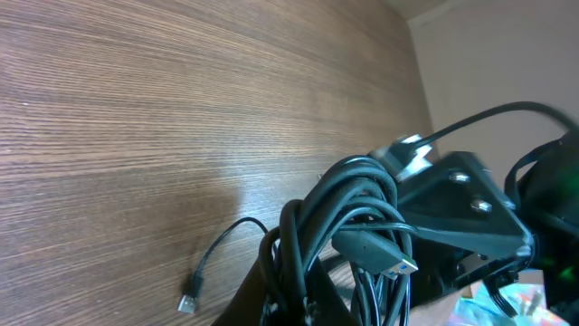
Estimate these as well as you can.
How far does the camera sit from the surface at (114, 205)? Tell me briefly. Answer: Roughly 21.9 centimetres.
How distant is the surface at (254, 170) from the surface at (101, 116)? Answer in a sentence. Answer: That's roughly 15.4 centimetres.
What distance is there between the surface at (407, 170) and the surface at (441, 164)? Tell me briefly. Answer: Straight line: 5.6 centimetres.
